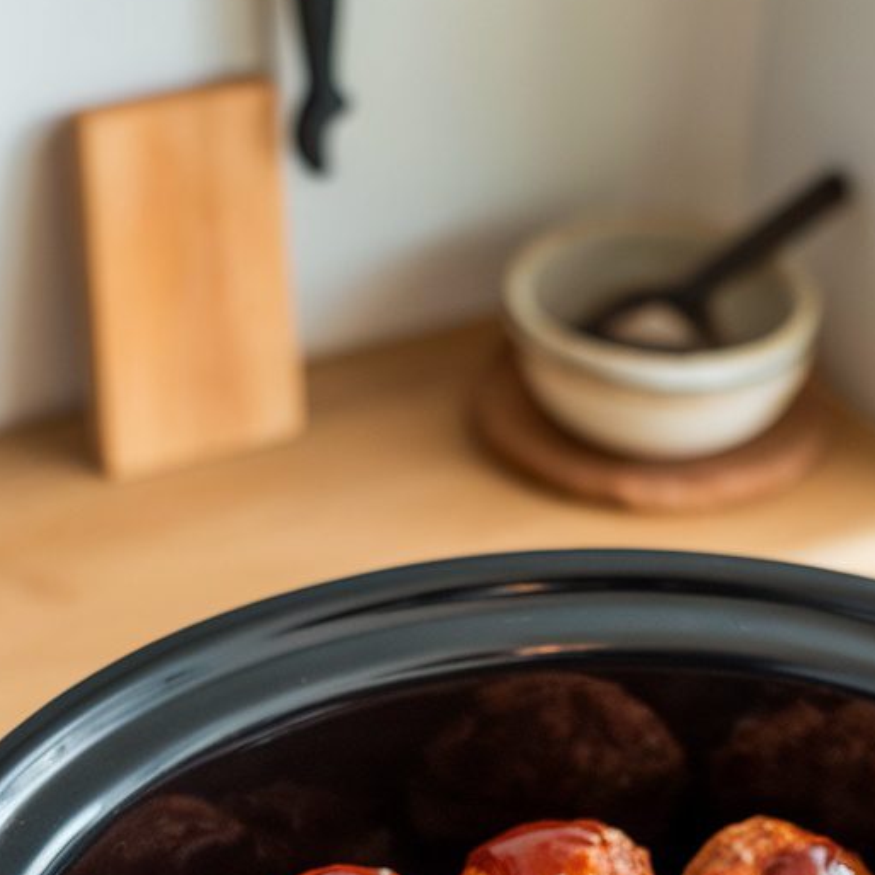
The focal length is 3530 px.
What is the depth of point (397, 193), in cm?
166.8
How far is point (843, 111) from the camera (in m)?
1.638
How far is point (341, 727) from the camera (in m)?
1.196
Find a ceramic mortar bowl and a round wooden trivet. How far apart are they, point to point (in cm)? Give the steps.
Ceramic mortar bowl: at (654, 377), depth ≈ 154.2 cm
Round wooden trivet: at (640, 475), depth ≈ 158.6 cm
Difference in the image plane ≈ 3.7 cm
Depth difference = 158.6 − 154.2 = 4.4 cm
Distance = √(difference in the image plane² + depth difference²) = √(3.7² + 4.4²) = 5.7 cm
